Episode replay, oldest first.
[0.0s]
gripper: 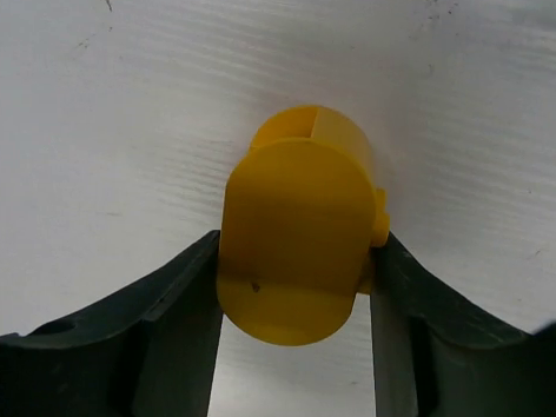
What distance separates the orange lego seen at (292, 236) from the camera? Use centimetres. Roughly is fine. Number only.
12
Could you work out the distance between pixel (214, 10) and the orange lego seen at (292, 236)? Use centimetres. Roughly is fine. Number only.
7
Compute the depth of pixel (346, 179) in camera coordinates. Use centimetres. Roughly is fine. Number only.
11
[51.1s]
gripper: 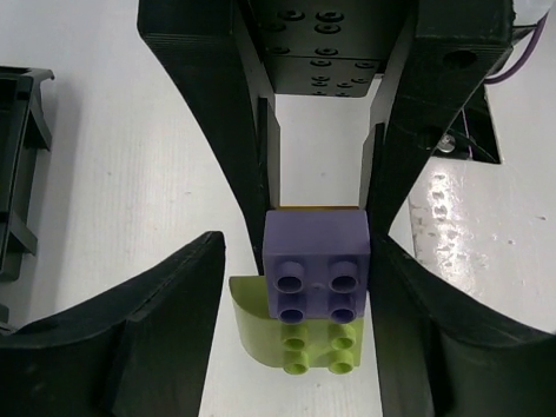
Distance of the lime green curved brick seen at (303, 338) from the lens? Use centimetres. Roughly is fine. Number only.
15
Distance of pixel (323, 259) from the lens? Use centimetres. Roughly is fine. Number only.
13
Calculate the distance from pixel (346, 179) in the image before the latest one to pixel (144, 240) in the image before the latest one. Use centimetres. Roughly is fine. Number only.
9
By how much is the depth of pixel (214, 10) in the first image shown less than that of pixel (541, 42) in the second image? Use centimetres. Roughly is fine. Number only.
48
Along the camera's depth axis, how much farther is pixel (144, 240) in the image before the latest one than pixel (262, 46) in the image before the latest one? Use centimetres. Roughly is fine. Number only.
4
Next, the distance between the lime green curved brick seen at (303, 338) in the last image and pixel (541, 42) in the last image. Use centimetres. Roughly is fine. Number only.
64
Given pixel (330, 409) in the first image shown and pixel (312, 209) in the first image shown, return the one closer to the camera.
pixel (312, 209) in the first image shown
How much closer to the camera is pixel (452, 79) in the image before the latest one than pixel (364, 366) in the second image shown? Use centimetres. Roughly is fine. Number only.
28
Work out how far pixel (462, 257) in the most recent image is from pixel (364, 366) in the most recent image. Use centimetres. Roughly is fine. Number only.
16
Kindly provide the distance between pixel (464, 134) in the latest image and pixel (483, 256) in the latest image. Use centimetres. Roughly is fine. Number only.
14
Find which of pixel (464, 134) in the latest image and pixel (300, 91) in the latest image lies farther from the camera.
pixel (464, 134) in the latest image
